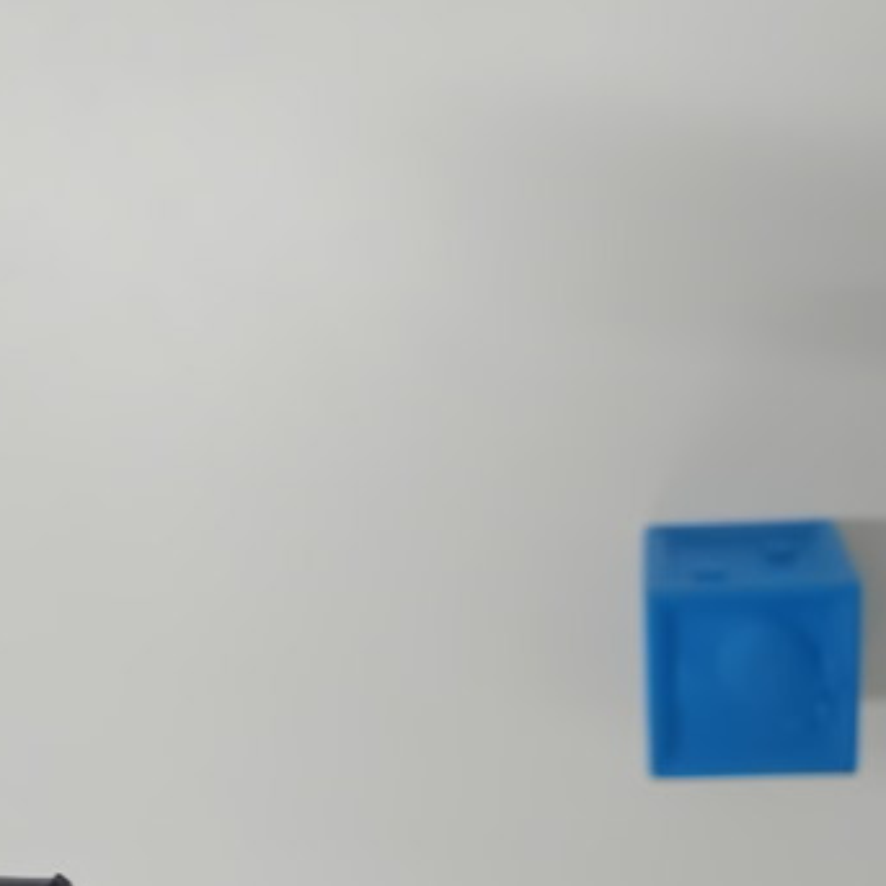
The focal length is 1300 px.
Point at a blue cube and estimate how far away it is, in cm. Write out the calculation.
Position in the image: (752, 603)
Endpoints: (646, 651), (858, 646)
Apparent span = √((858 − 646)² + (651 − 646)²) = 212 px
True span ≈ 5.3 cm
Distance = focal length × true span / apparent span = 1300 × 5.3 / 212 = 32.5 cm
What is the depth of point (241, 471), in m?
0.368
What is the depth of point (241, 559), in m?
0.376
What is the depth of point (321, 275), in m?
0.351
